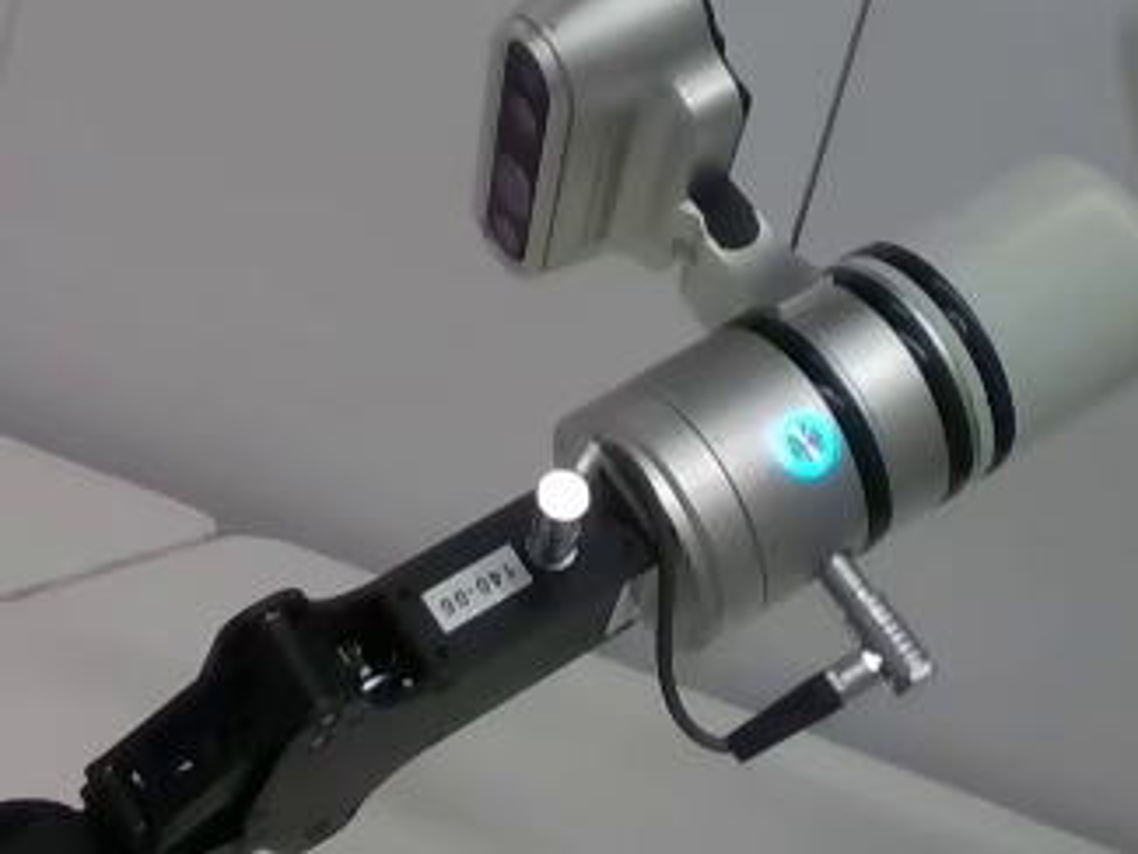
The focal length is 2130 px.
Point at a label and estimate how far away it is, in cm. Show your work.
Location: (477, 586)
Edges: (432, 615), (522, 561)
Apparent size = sqrt((522 - 432)^2 + (615 - 561)^2) = 105 px
True size: about 2.3 cm
Depth = focal length * true size / apparent size = 2130 * 2.3 / 105 = 46.7 cm
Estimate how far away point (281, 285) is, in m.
0.905
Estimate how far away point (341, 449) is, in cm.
90.1
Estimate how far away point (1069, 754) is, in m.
0.821
